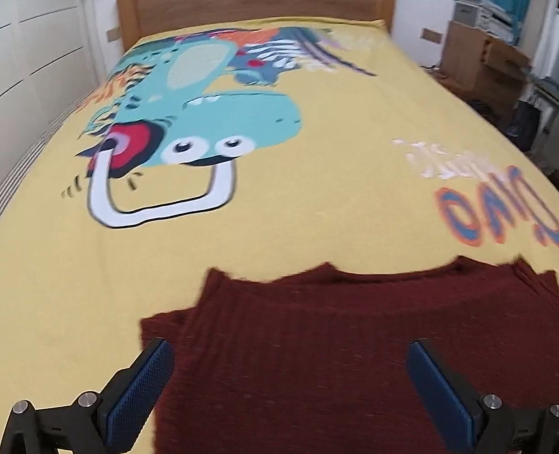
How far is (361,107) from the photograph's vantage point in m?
0.580

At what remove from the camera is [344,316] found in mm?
243

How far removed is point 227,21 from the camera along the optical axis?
1.126 metres

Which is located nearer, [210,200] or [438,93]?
[210,200]

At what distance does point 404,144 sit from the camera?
473 millimetres

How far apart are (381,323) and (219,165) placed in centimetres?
31.5

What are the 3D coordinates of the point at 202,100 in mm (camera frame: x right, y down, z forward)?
(-184, -305, 600)

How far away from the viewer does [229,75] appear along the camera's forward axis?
2.427ft

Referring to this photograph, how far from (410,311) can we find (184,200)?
30.6cm

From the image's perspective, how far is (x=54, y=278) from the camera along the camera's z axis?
11.31 inches

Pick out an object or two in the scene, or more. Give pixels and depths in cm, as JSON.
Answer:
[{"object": "dark red knitted sweater", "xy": [331, 375], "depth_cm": 20.8}, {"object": "yellow bedspread", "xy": [309, 207], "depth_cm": 34.8}]

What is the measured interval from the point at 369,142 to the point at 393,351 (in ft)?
1.215

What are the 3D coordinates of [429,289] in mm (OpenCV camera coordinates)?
(159, 63, 258)

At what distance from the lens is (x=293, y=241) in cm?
31.2

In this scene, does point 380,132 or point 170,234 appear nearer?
point 170,234

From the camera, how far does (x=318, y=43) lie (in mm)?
976

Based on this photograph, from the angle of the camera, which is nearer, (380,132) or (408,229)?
(408,229)

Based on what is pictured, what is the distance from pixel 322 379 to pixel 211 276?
0.478 ft
